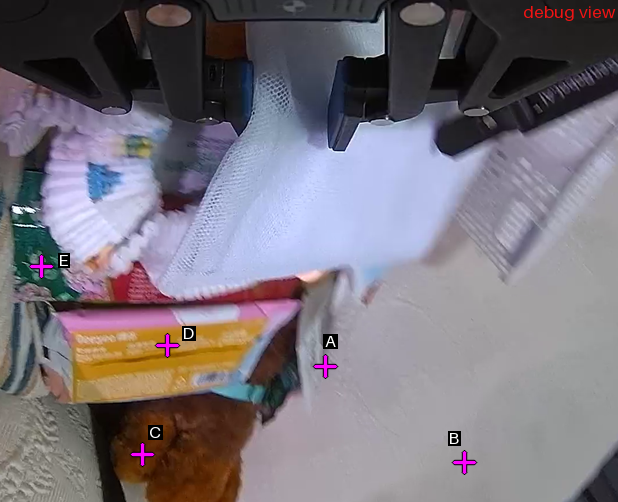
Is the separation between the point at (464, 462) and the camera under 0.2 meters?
No.
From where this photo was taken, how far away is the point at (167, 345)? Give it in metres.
0.217
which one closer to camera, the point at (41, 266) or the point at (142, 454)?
point at (41, 266)
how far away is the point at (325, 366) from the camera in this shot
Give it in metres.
0.460
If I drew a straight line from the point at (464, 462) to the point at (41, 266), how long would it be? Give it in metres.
0.492
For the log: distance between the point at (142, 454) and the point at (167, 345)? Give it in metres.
0.126
